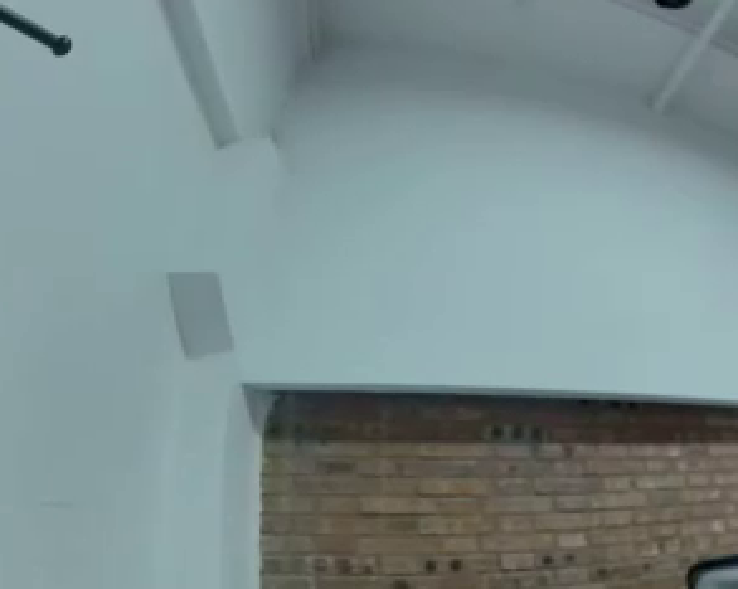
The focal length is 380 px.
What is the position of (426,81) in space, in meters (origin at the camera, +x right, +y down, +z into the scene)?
(0.201, -0.897, 1.600)

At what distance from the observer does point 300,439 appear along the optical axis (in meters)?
1.042

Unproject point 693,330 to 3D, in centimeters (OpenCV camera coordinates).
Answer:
(104.1, 4.5, 97.1)

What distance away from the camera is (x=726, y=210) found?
4.144 feet

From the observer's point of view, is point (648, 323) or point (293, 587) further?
point (648, 323)

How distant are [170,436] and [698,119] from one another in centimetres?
266.3

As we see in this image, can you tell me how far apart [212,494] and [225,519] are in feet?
0.219

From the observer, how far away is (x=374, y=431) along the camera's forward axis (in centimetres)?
103.5

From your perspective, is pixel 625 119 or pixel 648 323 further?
pixel 625 119

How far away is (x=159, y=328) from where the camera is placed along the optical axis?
89.4 centimetres

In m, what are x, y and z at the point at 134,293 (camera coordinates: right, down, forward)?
(-0.500, -0.027, 0.815)

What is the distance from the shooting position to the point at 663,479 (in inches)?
33.94

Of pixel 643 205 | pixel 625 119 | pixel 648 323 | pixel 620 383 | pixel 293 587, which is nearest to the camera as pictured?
pixel 293 587

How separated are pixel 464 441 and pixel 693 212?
132.0 cm

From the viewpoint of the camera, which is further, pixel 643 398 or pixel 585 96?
pixel 585 96

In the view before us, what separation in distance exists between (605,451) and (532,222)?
2.546 feet

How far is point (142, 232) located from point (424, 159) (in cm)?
88.6

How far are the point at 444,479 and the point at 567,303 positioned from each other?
2.089ft

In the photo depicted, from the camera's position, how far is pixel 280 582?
83.5cm

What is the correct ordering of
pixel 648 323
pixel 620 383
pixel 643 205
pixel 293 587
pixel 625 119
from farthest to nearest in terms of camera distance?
pixel 625 119
pixel 643 205
pixel 648 323
pixel 620 383
pixel 293 587

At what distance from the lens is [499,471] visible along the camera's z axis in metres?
0.939

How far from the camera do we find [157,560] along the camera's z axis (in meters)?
0.697

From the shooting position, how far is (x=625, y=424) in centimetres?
97.3
